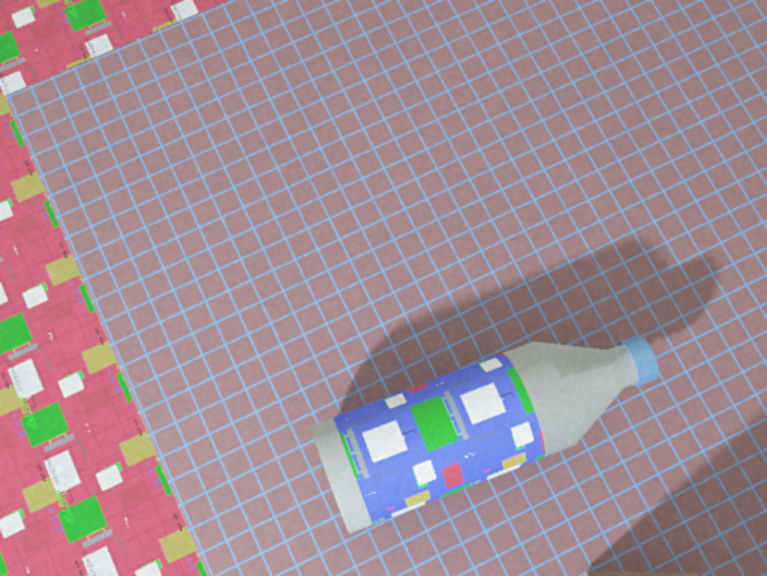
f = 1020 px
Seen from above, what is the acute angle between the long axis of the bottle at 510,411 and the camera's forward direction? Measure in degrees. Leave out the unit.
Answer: 70
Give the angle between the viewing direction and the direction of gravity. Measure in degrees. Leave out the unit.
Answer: 15
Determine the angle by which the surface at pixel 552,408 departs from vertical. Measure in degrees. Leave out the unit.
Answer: 70
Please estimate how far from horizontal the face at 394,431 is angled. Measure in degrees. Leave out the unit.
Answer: 16
